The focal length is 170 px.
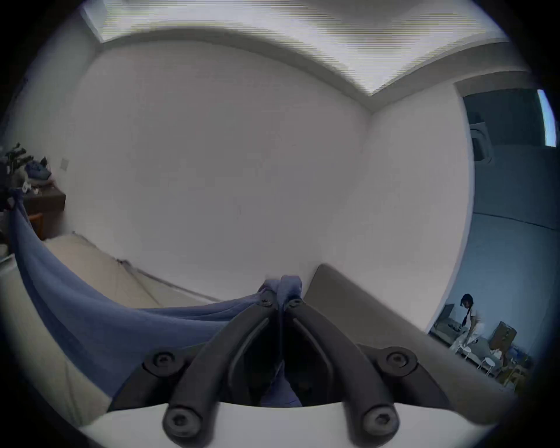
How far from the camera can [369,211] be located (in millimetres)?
920

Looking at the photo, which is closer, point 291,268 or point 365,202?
point 365,202

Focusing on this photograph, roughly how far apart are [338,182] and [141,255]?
1.476 m

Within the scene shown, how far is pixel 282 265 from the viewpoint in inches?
43.19

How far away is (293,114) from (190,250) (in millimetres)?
1134

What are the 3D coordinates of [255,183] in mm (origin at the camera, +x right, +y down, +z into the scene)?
(-150, -248, 988)

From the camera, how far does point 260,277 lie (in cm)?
107.3

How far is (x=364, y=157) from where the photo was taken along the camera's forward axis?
110.7 cm

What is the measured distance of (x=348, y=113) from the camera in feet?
3.546

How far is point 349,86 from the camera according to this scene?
0.950 meters

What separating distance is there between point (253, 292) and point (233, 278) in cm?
16.6

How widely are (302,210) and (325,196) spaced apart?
200 millimetres

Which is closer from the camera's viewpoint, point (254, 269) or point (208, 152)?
point (208, 152)

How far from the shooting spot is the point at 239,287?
1048 millimetres

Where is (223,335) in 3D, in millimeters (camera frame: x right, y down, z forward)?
(-26, 51, 62)

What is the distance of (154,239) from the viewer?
0.873m

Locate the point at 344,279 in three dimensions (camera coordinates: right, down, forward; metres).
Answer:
(0.360, 0.307, 0.843)

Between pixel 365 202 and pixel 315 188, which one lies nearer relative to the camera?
pixel 365 202

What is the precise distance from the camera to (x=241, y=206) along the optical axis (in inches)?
38.82

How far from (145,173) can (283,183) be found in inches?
35.87

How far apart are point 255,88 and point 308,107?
40.7 centimetres
